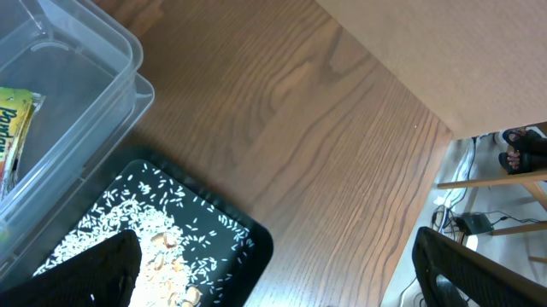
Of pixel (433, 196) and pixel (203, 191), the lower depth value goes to pixel (203, 191).
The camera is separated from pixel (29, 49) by two hundred seventy-nine millimetres.
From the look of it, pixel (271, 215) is three hundred forty-two millimetres from the camera.
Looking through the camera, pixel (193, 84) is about three hundred thirty-three millimetres away.
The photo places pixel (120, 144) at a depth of two hundred ninety-four millimetres.
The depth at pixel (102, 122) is two hundred forty-seven millimetres.
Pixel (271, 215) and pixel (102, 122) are two hundred seven millimetres apart.
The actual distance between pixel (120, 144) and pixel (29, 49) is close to one hundred twenty-eight millimetres.
